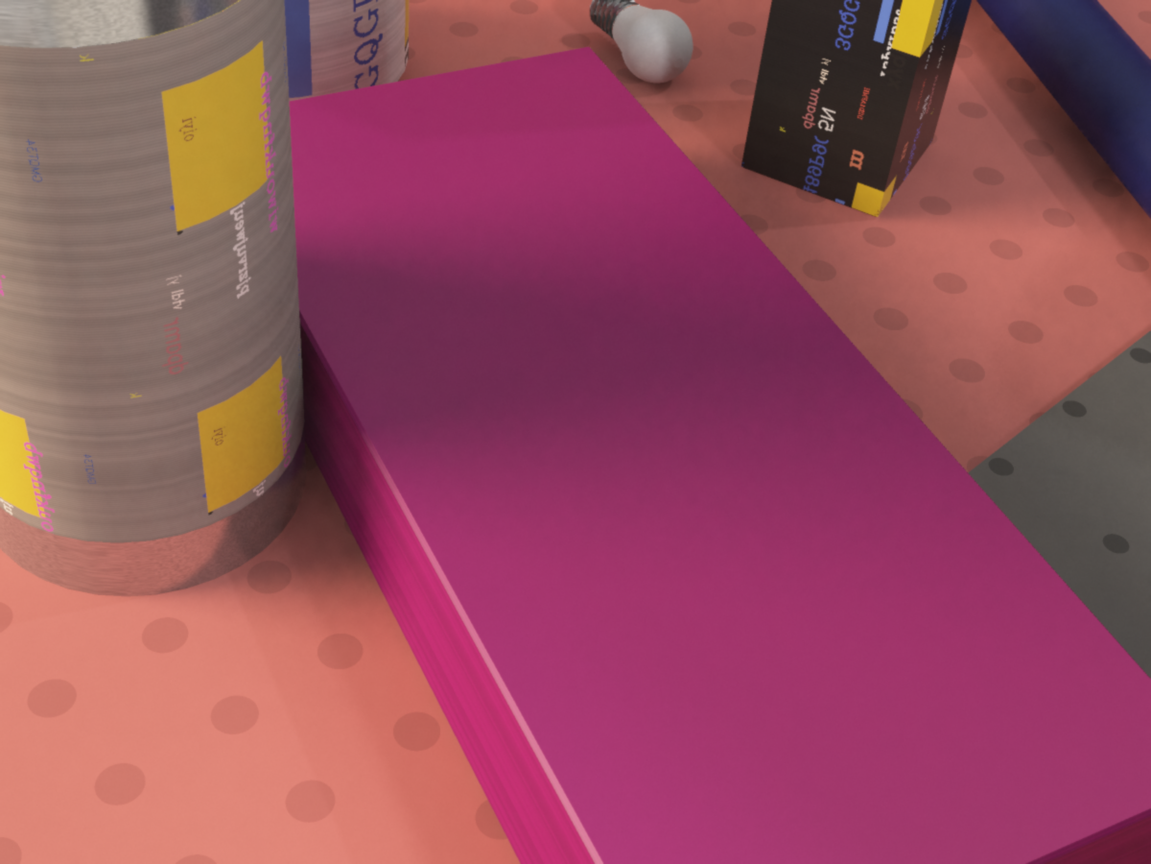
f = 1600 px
From the lens, the bulb at (645, 37) is about 42.9 centimeters away.
Looking through the camera, the spot at (506, 224) is about 33.4 centimeters away.
The estimated depth of the spot at (649, 844) from the camera is 23.0 centimeters.
Taking the spot at (398, 492) as the reference, the spot at (334, 117) is farther away by 8.1 centimeters.
The range from the camera to the spot at (780, 481) is 28.6 centimeters.
The spot at (549, 427) is at a depth of 29.1 centimeters.
